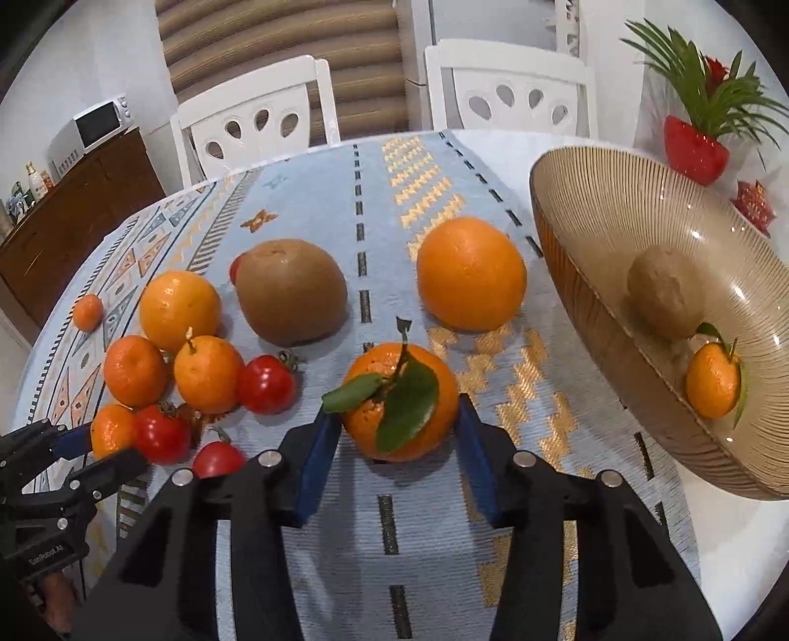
Query: Identify whichever of the leafy mandarin and the ribbed amber bowl lies farther from the camera.
Result: Probably the ribbed amber bowl.
Query: What's the camera's distance to the orange? Answer in centimetres.
Result: Depth: 13 cm.
Query: How much jaw opening does the orange require? Answer in centimetres.
Result: It's about 5 cm across.
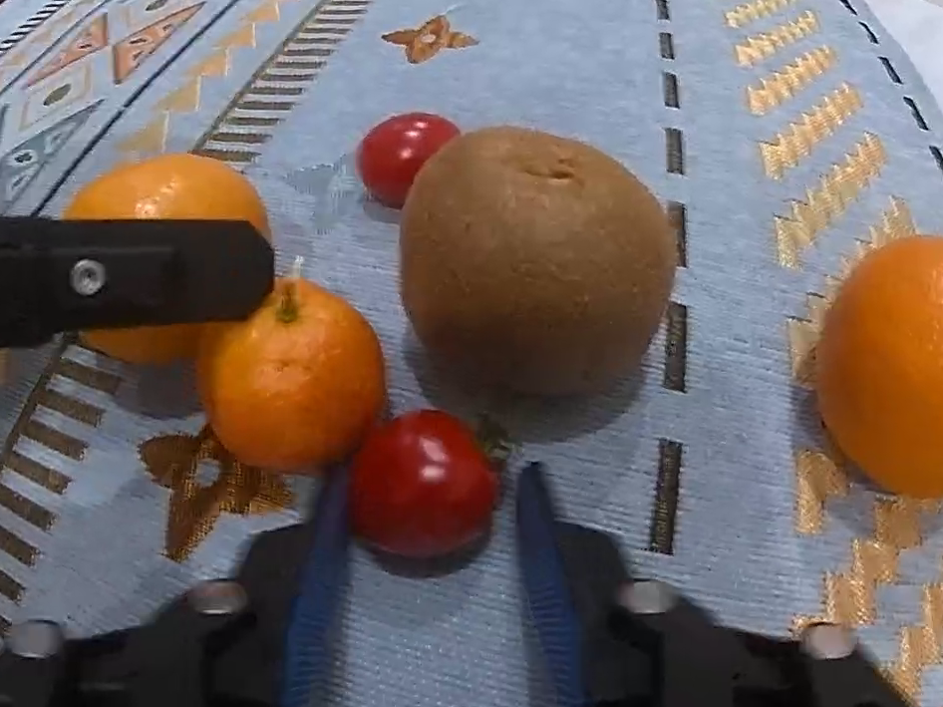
Query: What's the camera's distance to the red tomato? Answer in centimetres.
Result: Depth: 11 cm.
Query: How much jaw opening does the brown kiwi require? Answer in centimetres.
Result: It's about 5 cm across.
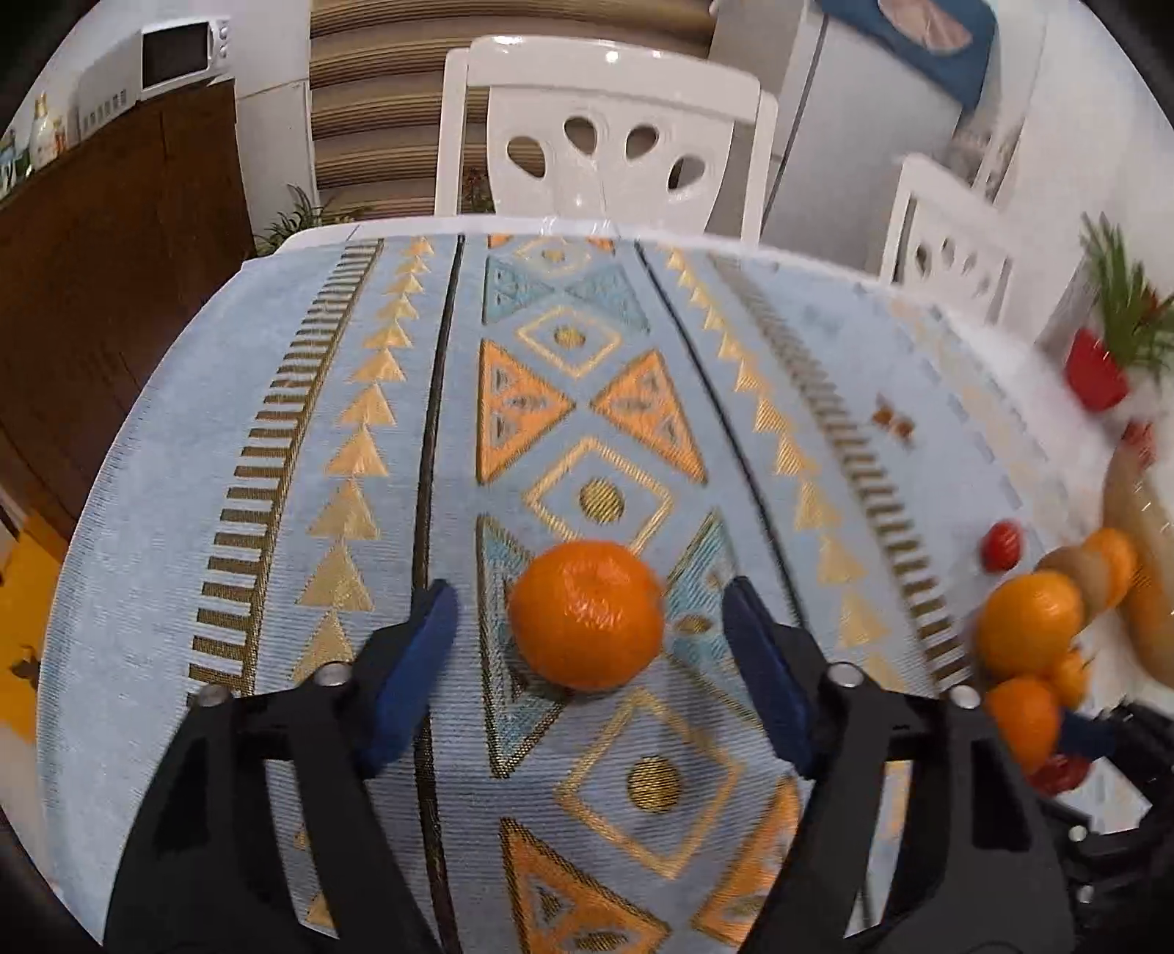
Query: What's the camera's distance to the lone mandarin? Answer in centimetres.
Result: Depth: 11 cm.
Query: How much jaw opening does the lone mandarin require? Answer in centimetres.
Result: It's about 4 cm across.
